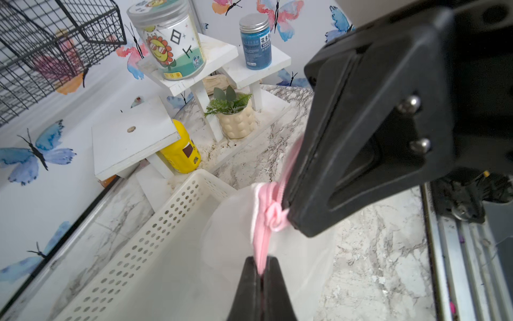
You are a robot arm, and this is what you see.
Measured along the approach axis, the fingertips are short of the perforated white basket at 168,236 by 20.8 cm.
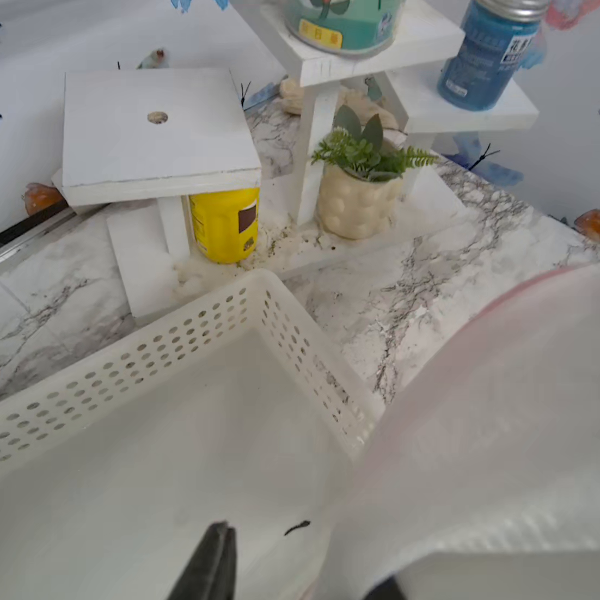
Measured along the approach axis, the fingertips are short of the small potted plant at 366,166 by 36.7 cm.
